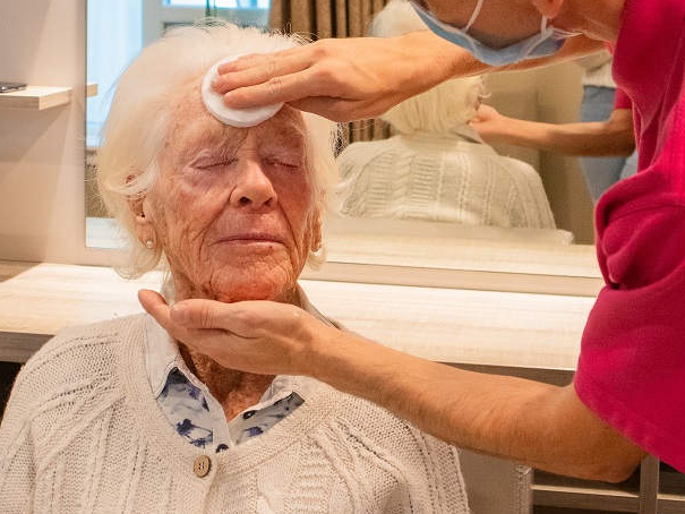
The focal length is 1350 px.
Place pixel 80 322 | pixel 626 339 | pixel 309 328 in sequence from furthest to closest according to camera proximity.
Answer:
pixel 80 322 > pixel 309 328 > pixel 626 339

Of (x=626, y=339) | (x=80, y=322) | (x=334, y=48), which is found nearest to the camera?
(x=626, y=339)

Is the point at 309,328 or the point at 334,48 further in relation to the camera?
the point at 334,48

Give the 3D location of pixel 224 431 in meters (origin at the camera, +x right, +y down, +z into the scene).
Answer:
(-0.14, 0.21, 1.65)

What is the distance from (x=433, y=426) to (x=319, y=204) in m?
0.54

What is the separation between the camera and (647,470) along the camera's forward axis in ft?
7.25

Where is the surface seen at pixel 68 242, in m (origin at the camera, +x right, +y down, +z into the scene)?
(-0.58, -0.03, 2.84)

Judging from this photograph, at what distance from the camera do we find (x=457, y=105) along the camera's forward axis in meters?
2.52

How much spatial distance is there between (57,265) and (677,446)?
1961 millimetres

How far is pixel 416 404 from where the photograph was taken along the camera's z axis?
128cm

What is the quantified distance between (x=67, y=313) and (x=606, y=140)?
1.03 meters

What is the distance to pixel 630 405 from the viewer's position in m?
1.10

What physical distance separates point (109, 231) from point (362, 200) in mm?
548

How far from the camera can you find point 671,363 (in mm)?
1064

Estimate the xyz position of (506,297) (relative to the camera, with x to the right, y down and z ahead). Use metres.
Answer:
(0.32, 0.08, 2.61)

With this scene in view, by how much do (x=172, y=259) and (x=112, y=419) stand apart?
8.3 inches

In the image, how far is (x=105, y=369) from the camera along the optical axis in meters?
1.73

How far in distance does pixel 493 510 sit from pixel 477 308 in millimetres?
761

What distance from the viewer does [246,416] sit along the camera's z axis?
1.65m

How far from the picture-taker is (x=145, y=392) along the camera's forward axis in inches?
66.5

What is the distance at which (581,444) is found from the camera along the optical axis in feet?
3.87

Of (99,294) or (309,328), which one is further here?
(99,294)

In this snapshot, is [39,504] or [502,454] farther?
[39,504]
